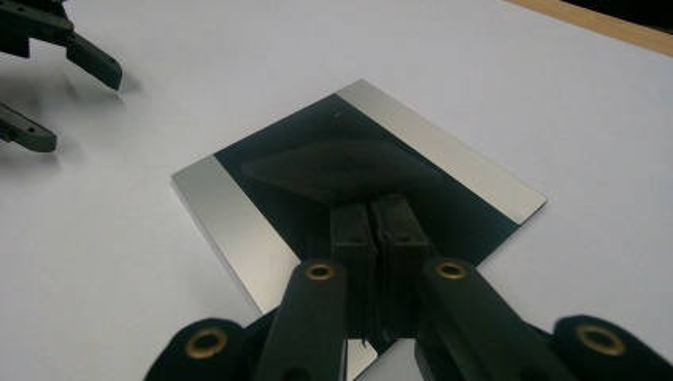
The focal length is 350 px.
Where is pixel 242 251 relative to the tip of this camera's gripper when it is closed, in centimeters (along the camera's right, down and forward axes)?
(-5.8, 2.3, 6.9)

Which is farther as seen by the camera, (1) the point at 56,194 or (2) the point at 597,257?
(1) the point at 56,194

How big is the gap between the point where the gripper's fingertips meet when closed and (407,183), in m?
0.097

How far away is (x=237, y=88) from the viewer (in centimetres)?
27.5

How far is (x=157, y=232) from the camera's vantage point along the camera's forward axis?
7.49 inches

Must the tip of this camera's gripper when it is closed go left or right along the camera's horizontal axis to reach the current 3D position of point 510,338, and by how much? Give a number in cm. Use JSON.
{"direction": "right", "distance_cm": 1.8}

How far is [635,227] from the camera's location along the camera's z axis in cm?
18.3

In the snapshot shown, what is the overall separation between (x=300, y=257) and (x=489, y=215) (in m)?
0.105

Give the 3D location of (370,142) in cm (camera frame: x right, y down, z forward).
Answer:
(2.3, -3.3, 22.7)

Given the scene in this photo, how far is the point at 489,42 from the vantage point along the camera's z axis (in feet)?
1.012

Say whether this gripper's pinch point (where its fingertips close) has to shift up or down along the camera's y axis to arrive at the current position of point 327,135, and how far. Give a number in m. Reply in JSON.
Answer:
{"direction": "up", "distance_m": 0.046}

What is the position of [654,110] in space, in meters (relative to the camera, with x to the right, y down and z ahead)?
(0.227, -0.058, 0.243)

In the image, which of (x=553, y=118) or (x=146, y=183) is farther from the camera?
(x=553, y=118)

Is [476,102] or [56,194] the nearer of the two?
[56,194]

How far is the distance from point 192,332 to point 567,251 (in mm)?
185

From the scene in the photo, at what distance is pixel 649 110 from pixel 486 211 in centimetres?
16.4

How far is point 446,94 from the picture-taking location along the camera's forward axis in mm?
261

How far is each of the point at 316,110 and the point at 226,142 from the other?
0.068m

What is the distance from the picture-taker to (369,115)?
0.810 feet

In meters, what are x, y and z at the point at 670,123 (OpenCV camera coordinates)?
(0.229, -0.047, 0.234)

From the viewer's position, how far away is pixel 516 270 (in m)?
0.169

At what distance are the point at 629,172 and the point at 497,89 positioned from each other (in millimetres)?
102

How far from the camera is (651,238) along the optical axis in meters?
0.179

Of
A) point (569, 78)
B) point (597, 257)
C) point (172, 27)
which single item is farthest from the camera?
point (172, 27)

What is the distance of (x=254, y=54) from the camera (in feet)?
1.005

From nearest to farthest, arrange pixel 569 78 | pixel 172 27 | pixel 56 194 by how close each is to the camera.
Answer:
pixel 56 194 → pixel 569 78 → pixel 172 27

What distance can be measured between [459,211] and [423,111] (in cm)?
9.0
